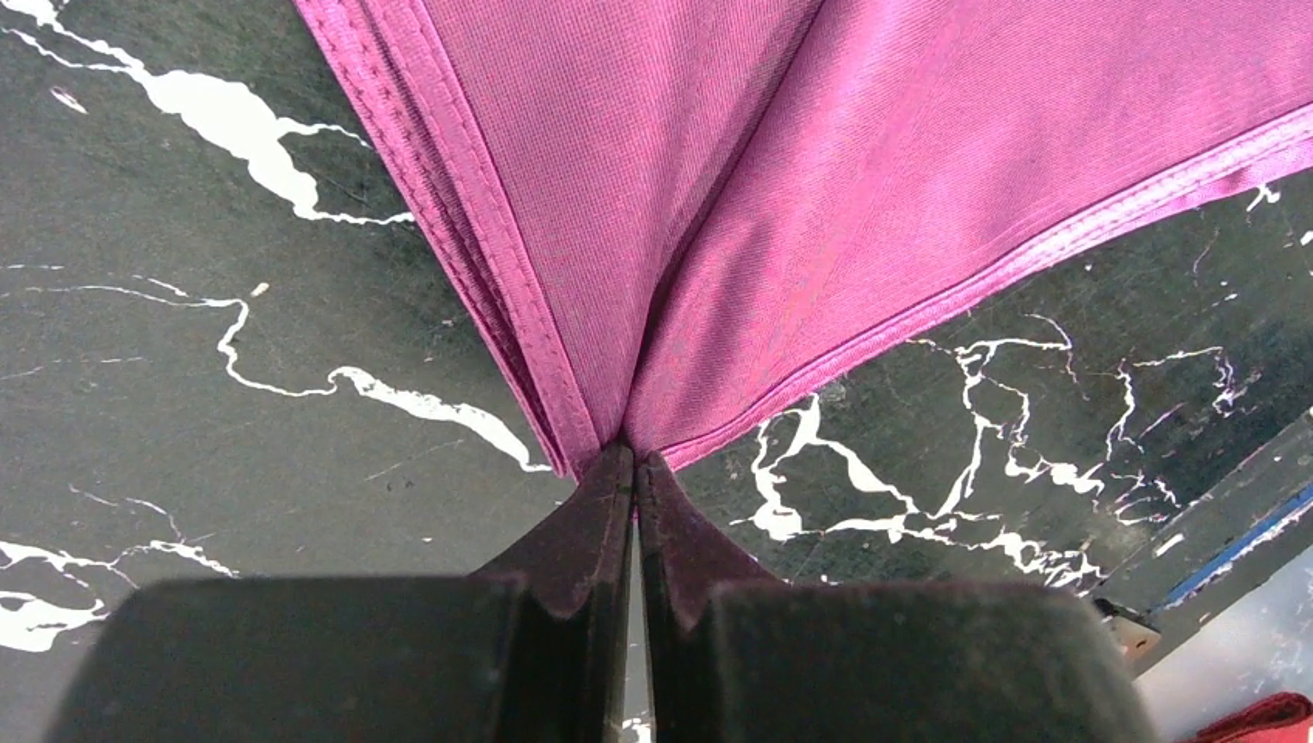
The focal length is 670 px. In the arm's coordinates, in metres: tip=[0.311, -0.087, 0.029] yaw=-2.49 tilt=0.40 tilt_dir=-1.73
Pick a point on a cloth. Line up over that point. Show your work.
Cloth: at (726, 186)
Going straight down, the gripper lands at: (616, 419)
Error right in the picture: about 0.021 m
Error up in the picture: about 0.057 m
Picture right, in the arm's axes = (cos(yaw), sin(yaw)) = (cos(-2.49), sin(-2.49)) = (-0.795, -0.606)
Picture up, in the arm's axes = (-sin(yaw), cos(yaw)) = (0.606, -0.795)
Move = error right * picture right + error up * picture up = 0.021 * (-0.795, -0.606) + 0.057 * (0.606, -0.795) = (0.018, -0.058) m
New position = tip + move = (0.311, -0.087) + (0.018, -0.058) = (0.329, -0.145) m
Length of the move = sqrt(0.018^2 + (-0.058)^2) = 0.061 m
Lined up to begin with (within 0.02 m)? 0.061 >= 0.02, so no
